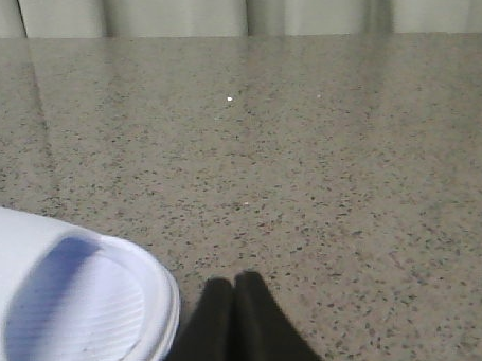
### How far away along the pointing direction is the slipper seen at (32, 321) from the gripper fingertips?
Around 0.051 metres forward.

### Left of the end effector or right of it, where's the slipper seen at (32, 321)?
Easy: left.

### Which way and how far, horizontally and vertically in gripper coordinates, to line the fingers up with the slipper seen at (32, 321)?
You'd move 0.069 metres left and 0.038 metres down.

